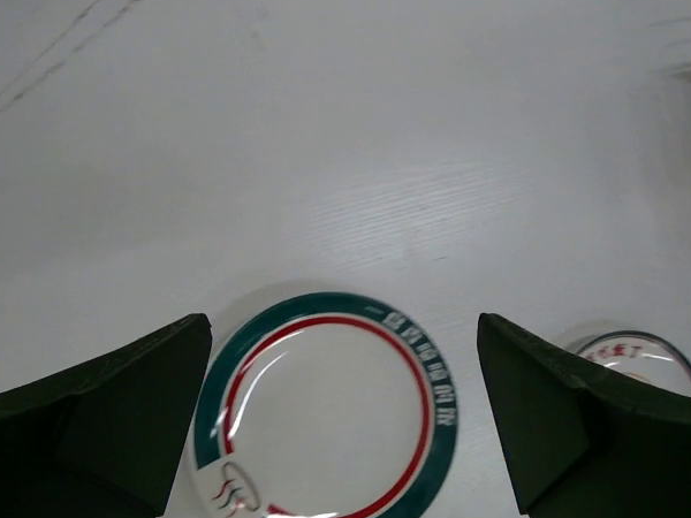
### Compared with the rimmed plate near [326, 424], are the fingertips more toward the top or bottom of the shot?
Top.

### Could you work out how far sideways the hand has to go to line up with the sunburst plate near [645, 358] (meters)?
Right 0.267 meters.

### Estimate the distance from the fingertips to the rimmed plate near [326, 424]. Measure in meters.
0.216 meters.

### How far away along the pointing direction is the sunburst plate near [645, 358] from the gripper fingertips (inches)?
4.5 inches.

